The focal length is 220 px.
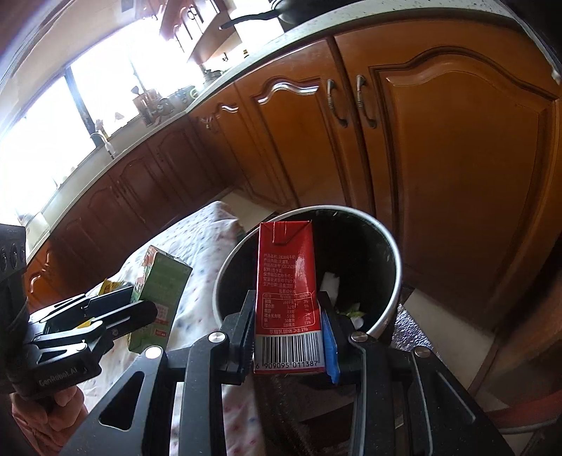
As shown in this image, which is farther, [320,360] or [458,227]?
[458,227]

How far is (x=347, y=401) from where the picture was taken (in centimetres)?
27.6

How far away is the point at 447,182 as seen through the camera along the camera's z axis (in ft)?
0.99

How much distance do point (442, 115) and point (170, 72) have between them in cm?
224.3

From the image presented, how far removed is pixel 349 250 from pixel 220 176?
1497 mm

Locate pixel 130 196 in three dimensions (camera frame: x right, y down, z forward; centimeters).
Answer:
(-109.3, -31.4, 121.8)

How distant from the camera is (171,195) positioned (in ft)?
4.61

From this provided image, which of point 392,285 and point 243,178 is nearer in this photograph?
point 392,285

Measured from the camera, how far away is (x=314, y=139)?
1.698 feet

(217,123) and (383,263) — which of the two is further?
(217,123)

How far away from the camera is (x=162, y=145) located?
3.989 feet

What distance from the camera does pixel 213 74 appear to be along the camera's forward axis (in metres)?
1.13

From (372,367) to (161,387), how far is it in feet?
0.25

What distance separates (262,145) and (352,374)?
2.644 ft

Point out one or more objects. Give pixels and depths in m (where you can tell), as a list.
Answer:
- green carton [162, 291]: 0.142 m
- red milk carton [286, 281]: 0.116 m
- bin [393, 281]

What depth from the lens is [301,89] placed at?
1.359 feet

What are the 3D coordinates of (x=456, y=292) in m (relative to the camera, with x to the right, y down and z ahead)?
(0.449, 0.137, 0.428)

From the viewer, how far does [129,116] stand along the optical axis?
1.29 metres
